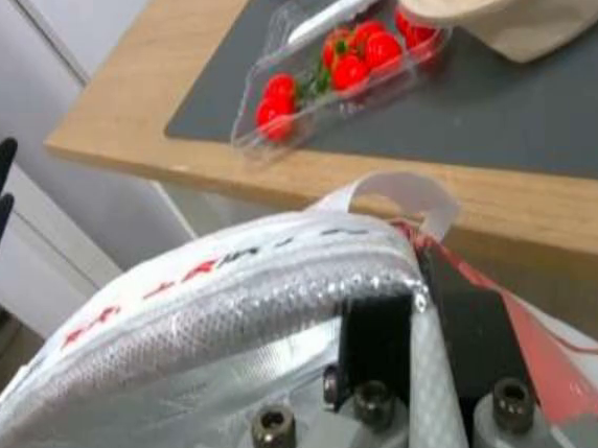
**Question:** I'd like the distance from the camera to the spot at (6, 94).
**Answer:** about 123 cm

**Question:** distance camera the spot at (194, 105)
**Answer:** about 61 cm

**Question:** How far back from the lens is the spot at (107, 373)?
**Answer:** about 14 cm

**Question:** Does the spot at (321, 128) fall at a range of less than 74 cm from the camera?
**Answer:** yes

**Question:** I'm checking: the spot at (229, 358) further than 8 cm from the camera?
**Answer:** yes

